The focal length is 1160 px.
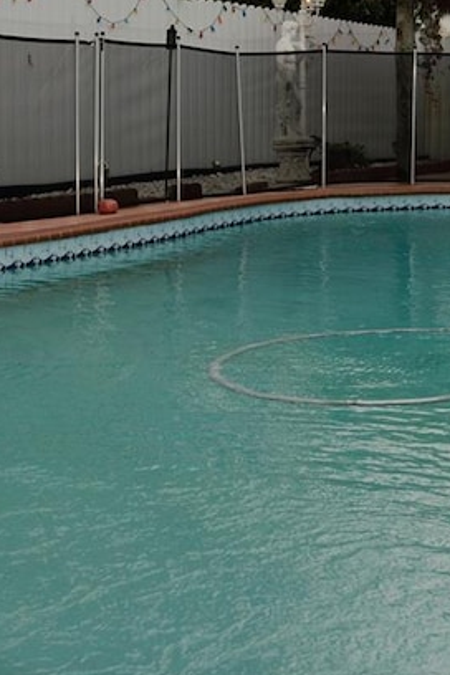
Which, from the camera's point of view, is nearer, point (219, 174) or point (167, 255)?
point (167, 255)

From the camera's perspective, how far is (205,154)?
13.2 m

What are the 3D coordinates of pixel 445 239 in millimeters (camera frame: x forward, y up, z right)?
(10358, 879, 1985)

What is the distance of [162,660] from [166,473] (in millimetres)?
1295

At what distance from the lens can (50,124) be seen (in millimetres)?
10715

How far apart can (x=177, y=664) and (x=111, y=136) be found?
912cm

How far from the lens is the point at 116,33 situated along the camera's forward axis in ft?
40.5

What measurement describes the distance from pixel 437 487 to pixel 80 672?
1.51m

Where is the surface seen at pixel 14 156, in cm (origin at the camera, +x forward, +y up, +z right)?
(1058, 164, -191)

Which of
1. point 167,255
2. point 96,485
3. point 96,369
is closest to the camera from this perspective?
point 96,485

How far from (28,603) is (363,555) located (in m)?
0.91

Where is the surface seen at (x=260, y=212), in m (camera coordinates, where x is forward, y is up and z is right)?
(11.95, 1.29, 0.36)

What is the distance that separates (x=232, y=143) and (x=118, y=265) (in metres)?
5.00

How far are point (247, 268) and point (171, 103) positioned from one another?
150 inches

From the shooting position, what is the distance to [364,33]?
17.3 m

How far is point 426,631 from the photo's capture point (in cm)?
289

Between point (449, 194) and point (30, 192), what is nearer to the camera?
point (30, 192)

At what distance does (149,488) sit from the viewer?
3.93 m

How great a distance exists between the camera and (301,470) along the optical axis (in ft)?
13.4

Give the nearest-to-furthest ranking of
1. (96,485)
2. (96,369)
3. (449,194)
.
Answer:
(96,485) → (96,369) → (449,194)

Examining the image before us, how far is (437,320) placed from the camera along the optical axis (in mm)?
6653

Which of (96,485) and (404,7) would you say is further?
(404,7)

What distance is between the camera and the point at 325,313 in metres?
6.93
